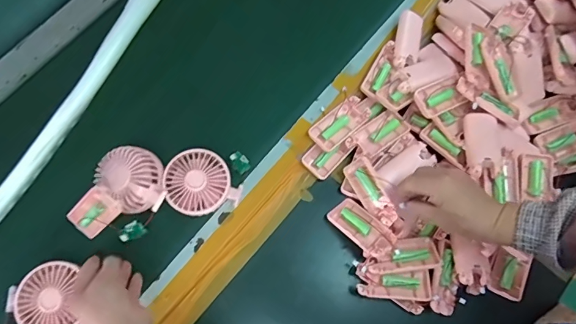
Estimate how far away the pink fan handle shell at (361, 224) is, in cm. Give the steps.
Endpoints: (337, 204), (388, 252)
Physical size ≈ 9.5 cm
Size in pixels = √((388 - 337)² + (252 - 204)²) = 70 px
Focal length ≈ 420 px
Distance = focal length × physical size / size in pixels = 420 × 9.5 / 70 = 57.0 cm
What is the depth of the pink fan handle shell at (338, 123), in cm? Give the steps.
Endpoints: (311, 139), (359, 99)
Physical size ≈ 9.2 cm
Size in pixels = √((359 - 311)² + (139 - 99)²) = 62 px
Distance = focal length × physical size / size in pixels = 420 × 9.2 / 62 = 62.3 cm
